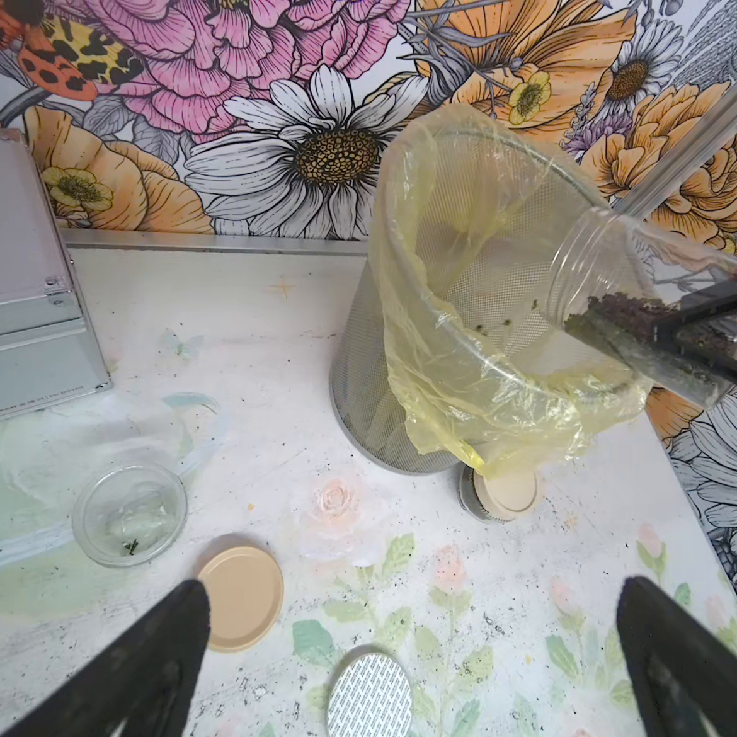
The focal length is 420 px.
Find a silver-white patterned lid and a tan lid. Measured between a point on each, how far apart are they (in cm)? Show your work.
Silver-white patterned lid: pixel (371, 691), depth ≈ 39.4 cm
Tan lid: pixel (241, 576), depth ≈ 38.8 cm
Gap across the image ≈ 15.7 cm
Depth gap = 39.4 - 38.8 = 0.6 cm
Distance = √(gap across the image² + depth gap²) = √(15.7² + 0.6²) = 15.7 cm
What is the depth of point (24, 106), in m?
0.382
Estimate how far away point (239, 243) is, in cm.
56.8
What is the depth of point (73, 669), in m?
0.331
